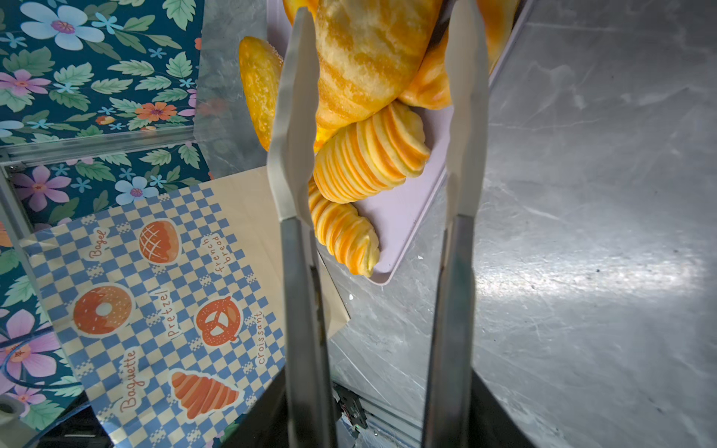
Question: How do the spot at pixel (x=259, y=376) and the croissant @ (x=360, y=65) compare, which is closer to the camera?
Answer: croissant @ (x=360, y=65)

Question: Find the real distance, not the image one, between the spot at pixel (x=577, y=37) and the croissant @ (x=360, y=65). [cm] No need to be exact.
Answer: 12

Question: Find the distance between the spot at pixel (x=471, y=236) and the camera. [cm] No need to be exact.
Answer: 7

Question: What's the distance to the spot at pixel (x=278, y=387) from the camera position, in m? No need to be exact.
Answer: 0.07

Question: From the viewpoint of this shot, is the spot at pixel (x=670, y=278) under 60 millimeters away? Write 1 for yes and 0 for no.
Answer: 0

